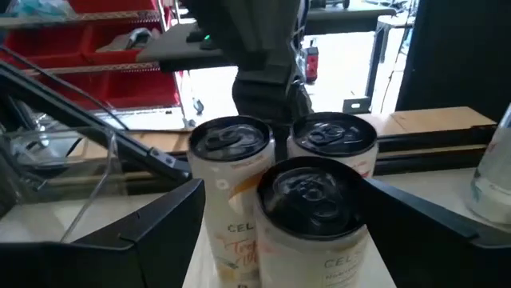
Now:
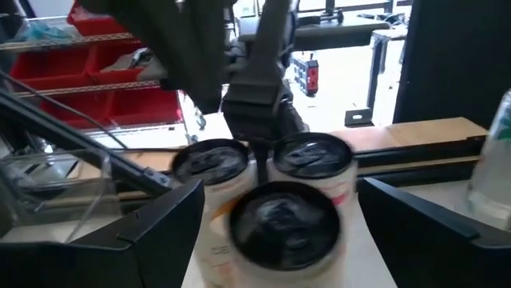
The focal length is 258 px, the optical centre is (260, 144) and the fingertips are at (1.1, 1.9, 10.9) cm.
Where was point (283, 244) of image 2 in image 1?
[311, 215]
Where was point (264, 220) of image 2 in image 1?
[291, 191]
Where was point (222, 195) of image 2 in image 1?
[242, 172]
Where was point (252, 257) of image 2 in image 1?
[281, 225]
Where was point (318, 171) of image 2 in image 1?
[340, 149]
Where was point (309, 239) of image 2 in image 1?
[338, 212]
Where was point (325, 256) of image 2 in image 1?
[355, 229]
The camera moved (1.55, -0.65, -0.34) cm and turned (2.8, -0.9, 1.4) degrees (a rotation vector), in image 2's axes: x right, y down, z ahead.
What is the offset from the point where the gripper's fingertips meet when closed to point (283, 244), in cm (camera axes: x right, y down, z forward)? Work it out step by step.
Same point in image 1: (311, 215)
Lens distortion: small
Corrected for the turn = (311, 215) rotated by (-2.8, 0.9, -1.4) degrees = (318, 228)
Parallax in x = 318 - 283 = 35 px
Pixels from centre = 318 - 260 = 58 px
Depth = (focal length × move right - pixels from centre × move ahead) / parallax = (258 × 1.55 - 58 × (-0.34)) / 35 = (399.9 - (-19.72)) / 35 = 419.62 / 35 = 12.0 cm
Right of the camera = (x - centre x) × depth / focal length = (283 - 260) × 12.0 / 258 = 1.1 cm
Down from the camera = (y - centre y) × depth / focal length = (244 - 144) × 12.0 / 258 = 4.7 cm
From the fingertips = (right, down, depth) - fingertips = (1.1, 4.7, 12.0) - (1.1, 1.9, 10.9) = (0.0, 2.8, 1.1) cm
If I closed now, would that point be between the fingertips? no
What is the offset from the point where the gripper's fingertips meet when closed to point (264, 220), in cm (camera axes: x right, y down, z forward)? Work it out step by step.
Same point in image 1: (291, 191)
Lens distortion: small
Corrected for the turn = (291, 191) rotated by (-2.8, 0.9, -1.4) degrees = (297, 203)
Parallax in x = 297 - 264 = 33 px
Pixels from centre = 297 - 260 = 37 px
Depth = (focal length × move right - pixels from centre × move ahead) / parallax = (258 × 1.55 - 37 × (-0.34)) / 33 = (399.9 - (-12.58)) / 33 = 412.48 / 33 = 12.5 cm
Right of the camera = (x - centre x) × depth / focal length = (264 - 260) × 12.5 / 258 = 0.2 cm
Down from the camera = (y - centre y) × depth / focal length = (220 - 144) × 12.5 / 258 = 3.7 cm
From the fingertips = (right, down, depth) - fingertips = (0.2, 3.7, 12.5) - (1.1, 1.9, 10.9) = (-0.9, 1.8, 1.6) cm
If I closed now, would that point be between the fingertips? no
